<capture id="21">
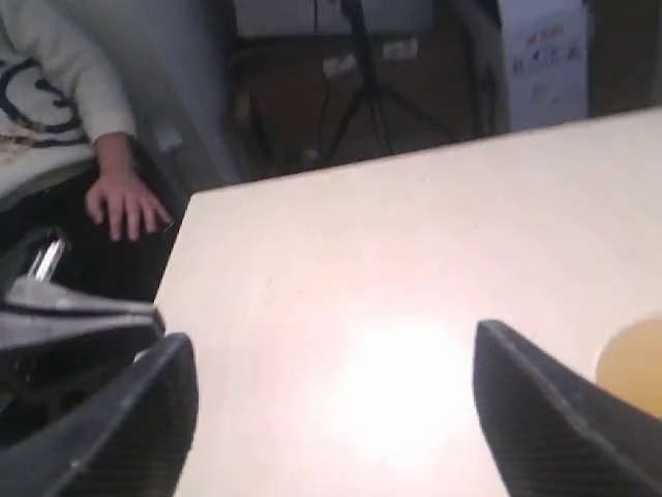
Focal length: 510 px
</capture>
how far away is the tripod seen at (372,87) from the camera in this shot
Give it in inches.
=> ~53.0 inches
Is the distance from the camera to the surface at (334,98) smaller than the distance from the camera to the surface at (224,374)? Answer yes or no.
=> no
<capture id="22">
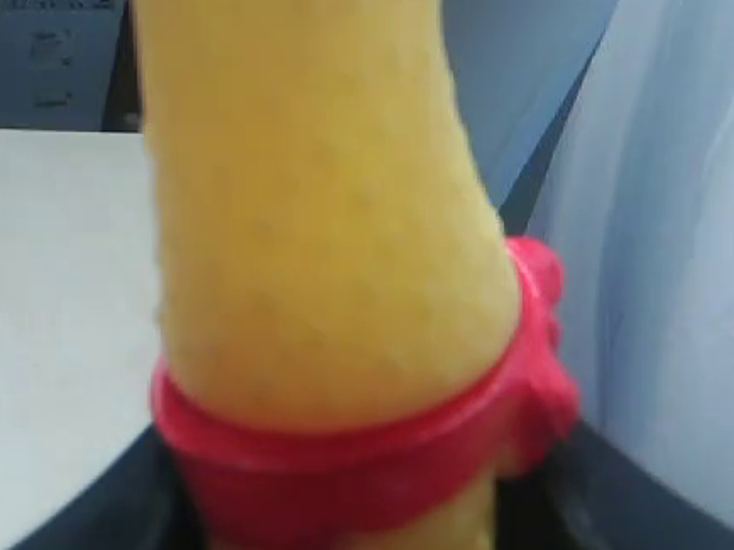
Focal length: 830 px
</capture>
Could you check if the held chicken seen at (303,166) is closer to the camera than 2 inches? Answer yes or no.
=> no
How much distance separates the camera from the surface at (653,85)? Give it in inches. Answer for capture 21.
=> ~55.9 inches
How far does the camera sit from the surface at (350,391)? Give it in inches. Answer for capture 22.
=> ~2.8 inches
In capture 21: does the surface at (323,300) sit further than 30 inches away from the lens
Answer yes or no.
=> no
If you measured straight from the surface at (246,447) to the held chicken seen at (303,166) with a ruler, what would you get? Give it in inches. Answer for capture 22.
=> ~1.0 inches
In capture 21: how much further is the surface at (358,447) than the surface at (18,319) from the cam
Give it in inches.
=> ~5.2 inches
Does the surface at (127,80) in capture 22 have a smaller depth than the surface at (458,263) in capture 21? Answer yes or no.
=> no
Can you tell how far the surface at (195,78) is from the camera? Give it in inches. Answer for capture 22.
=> ~2.7 inches
